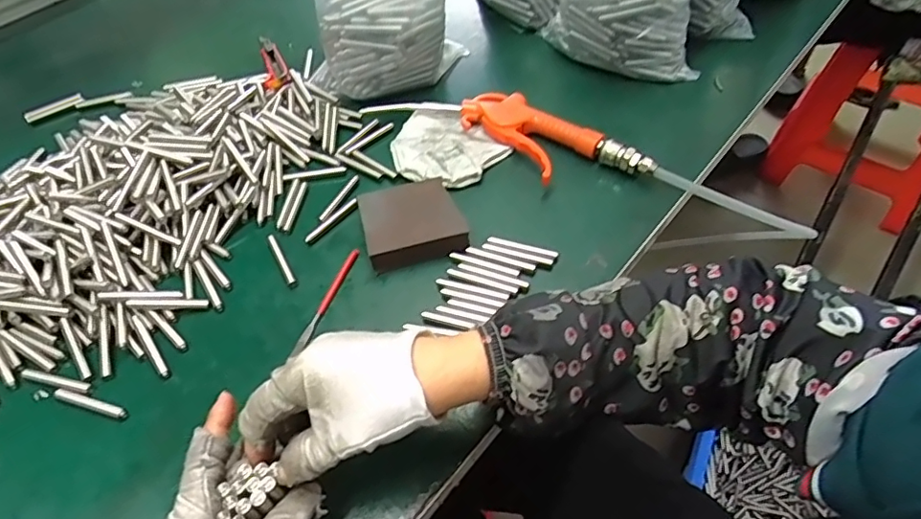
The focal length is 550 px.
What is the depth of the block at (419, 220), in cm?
45.1
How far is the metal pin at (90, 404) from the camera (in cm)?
38.5
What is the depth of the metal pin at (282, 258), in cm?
45.2
